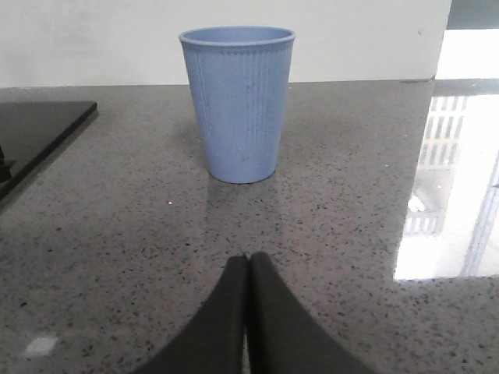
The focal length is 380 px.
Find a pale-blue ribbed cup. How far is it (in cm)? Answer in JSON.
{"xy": [238, 102], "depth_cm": 25.6}
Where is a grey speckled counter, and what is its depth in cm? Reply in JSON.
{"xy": [343, 195], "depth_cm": 28.1}
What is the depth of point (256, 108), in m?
0.261
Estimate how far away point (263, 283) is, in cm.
9.3
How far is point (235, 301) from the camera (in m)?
0.085
